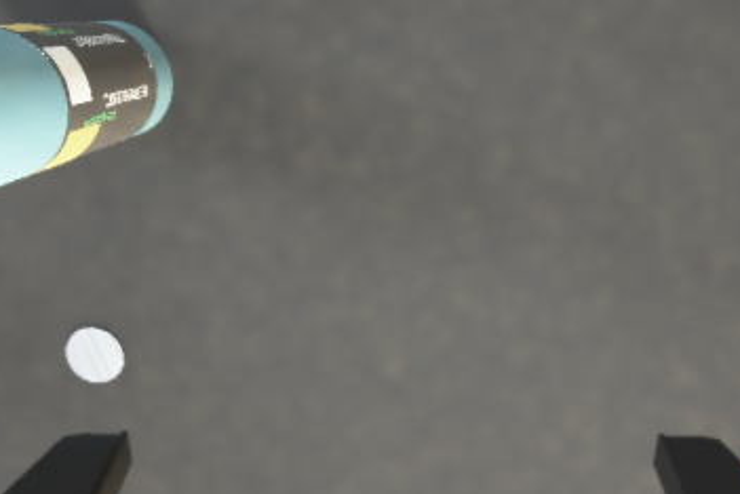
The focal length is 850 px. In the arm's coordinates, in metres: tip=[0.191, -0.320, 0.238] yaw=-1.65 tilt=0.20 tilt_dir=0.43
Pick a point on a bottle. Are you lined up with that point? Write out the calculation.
Bottle: pixel (17, 100)
Where the gripper would land: (453, 169)
Error right in the image ≈ -0.108 m
Error up in the image ≈ 0.034 m
Image right, in the arm's axes = (cos(yaw), sin(yaw)) = (cos(-1.65), sin(-1.65)) = (-0.079, -0.997)
Image up, in the arm's axes = (-sin(yaw), cos(yaw)) = (0.997, -0.079)
Move = error right × image right + error up × image up = -0.108 × (-0.079, -0.997) + 0.034 × (0.997, -0.079) = (0.042, 0.105) m
Target = tip + move = (0.191, -0.320) + (0.042, 0.105) = (0.233, -0.215) m
Distance to move = √(0.042² + 0.105²) = 0.113 m
Lined up (within 0.02 m)? 0.113 ≥ 0.02, so no
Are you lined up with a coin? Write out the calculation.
Coin: pixel (95, 353)
Where the gripper would land: (453, 169)
Error right in the image ≈ -0.143 m
Error up in the image ≈ -0.081 m
Image right, in the arm's axes = (cos(yaw), sin(yaw)) = (cos(-1.65), sin(-1.65)) = (-0.079, -0.997)
Image up, in the arm's axes = (-sin(yaw), cos(yaw)) = (0.997, -0.079)
Move = error right × image right + error up × image up = -0.143 × (-0.079, -0.997) + (-0.081) × (0.997, -0.079) = (-0.069, 0.149) m
Target = tip + move = (0.191, -0.320) + (-0.069, 0.149) = (0.122, -0.171) m
Distance to move = √((-0.069)² + 0.149²) = 0.164 m
Lined up (within 0.02 m)? 0.164 ≥ 0.02, so no
